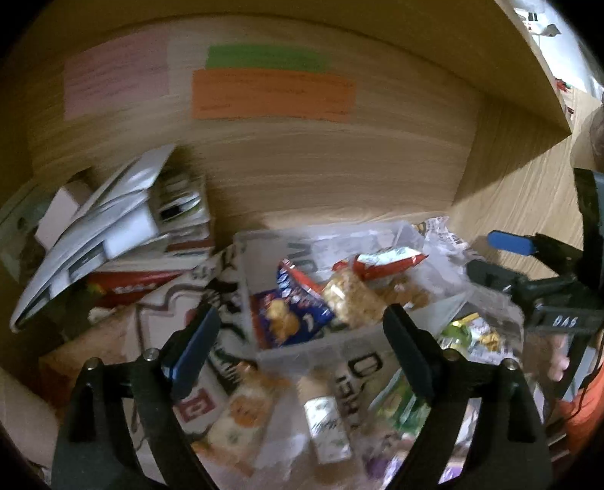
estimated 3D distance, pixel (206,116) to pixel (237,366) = 26.9 cm
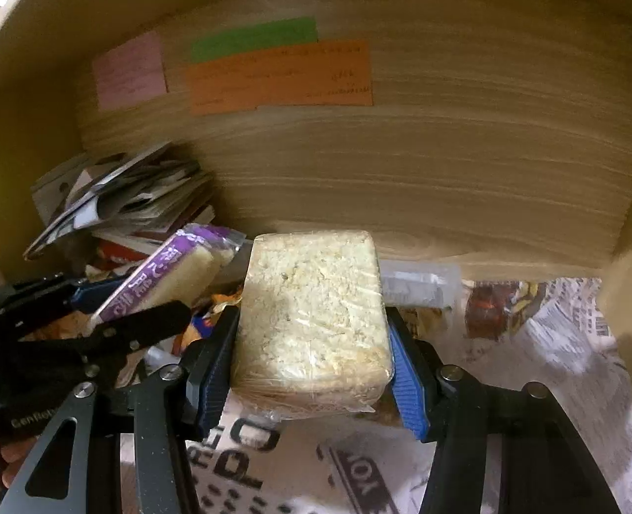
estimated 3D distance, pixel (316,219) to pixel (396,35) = 21.5 cm
